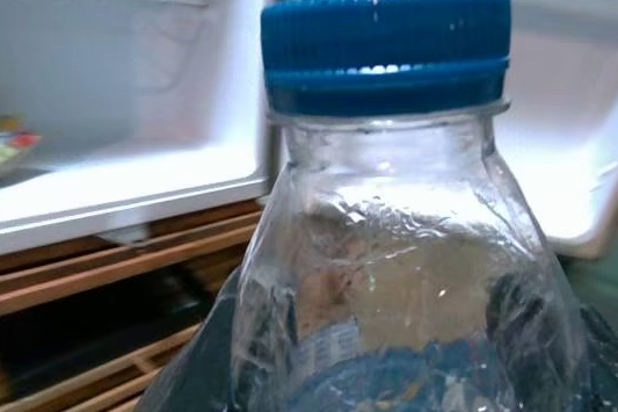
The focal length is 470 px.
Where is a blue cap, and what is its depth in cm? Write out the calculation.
Location: (384, 42)
Endpoints: (263, 59), (509, 44)
Apparent span = √((509 − 263)² + (59 − 44)²) = 246 px
Real span ≈ 3.3 cm
Depth = focal length × real span ÷ apparent span = 470 × 3.3 ÷ 246 = 6.3 cm
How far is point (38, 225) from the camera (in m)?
0.42
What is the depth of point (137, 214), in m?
0.48
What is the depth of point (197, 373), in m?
0.06
